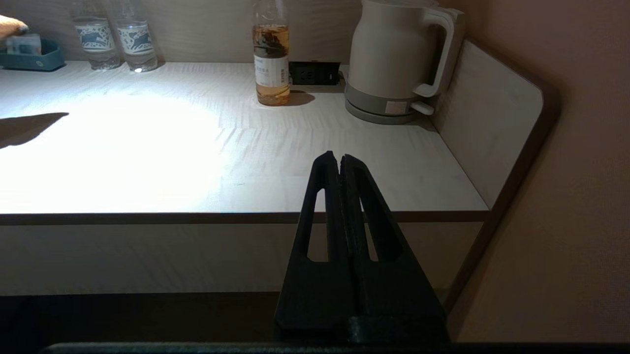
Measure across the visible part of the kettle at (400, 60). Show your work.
Real size ~ 16.7 cm
Endpoints: (351, 52), (453, 69)
Apparent size = sqrt((453 - 351)**2 + (69 - 52)**2) = 103 px
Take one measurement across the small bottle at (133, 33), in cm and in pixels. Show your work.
Real size ~ 6.3 cm
Endpoints: (119, 39), (148, 29)
Apparent size = sqrt((148 - 119)**2 + (39 - 29)**2) = 31 px
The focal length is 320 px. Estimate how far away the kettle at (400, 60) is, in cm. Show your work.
Depth = focal length * real size / apparent size = 320 * 16.7 / 103 = 51.9 cm
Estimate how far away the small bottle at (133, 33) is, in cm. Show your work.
Depth = focal length * real size / apparent size = 320 * 6.3 / 31 = 65.0 cm
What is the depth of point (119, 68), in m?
0.729
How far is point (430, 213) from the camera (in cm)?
40.4
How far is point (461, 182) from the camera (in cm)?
44.3
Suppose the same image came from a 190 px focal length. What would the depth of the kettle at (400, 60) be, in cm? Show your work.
Depth = focal length * real size / apparent size = 190 * 16.7 / 103 = 30.8 cm
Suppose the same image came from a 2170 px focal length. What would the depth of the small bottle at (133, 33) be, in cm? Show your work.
Depth = focal length * real size / apparent size = 2170 * 6.3 / 31 = 441.0 cm
